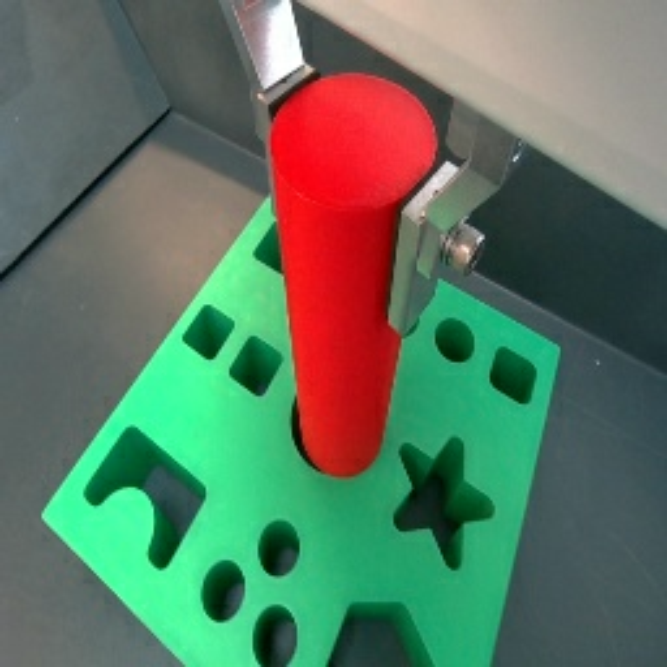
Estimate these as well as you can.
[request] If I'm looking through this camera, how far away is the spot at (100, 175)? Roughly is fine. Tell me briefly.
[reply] 16 inches or so.
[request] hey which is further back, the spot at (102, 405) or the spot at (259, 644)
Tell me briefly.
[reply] Looks like the spot at (102, 405).
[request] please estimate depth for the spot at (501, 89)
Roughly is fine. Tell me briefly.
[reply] Approximately 3 inches.
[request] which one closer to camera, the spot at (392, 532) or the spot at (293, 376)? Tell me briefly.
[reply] The spot at (392, 532), it seems.
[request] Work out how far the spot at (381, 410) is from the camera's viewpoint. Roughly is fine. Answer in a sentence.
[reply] It's roughly 8 inches from the lens.
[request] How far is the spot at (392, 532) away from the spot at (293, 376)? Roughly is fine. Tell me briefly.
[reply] Estimated: 4 inches.
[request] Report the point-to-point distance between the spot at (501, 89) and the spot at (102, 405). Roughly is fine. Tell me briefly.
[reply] Estimated: 12 inches.
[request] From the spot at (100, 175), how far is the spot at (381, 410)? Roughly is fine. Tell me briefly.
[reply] Close to 14 inches.
